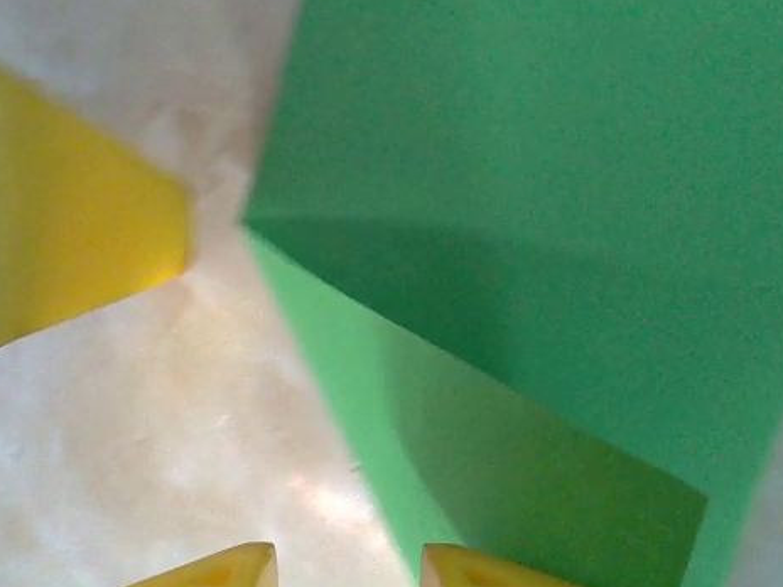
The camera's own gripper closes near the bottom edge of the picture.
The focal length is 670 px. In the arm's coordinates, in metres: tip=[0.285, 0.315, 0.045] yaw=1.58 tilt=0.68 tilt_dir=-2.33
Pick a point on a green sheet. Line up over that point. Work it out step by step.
Green sheet: at (572, 145)
Where the gripper would land: (422, 529)
Gap right in the picture ~ 0.025 m
Gap up in the picture ~ 0.065 m
Picture right, in the arm's axes = (cos(yaw), sin(yaw)) = (cos(1.58), sin(1.58)) = (-0.009, 1.000)
Picture up, in the arm's axes = (-sin(yaw), cos(yaw)) = (-1.000, -0.009)
Move = gap right * picture right + gap up * picture up = 0.025 * (-0.009, 1.000) + 0.065 * (-1.000, -0.009) = (-0.065, 0.024) m
Goal = tip + move = (0.285, 0.315) + (-0.065, 0.024) = (0.220, 0.339) m
Distance to move = sqrt((-0.065)**2 + 0.024**2) = 0.069 m
Lined up already (within 0.02 m)? 0.069 >= 0.02, so no
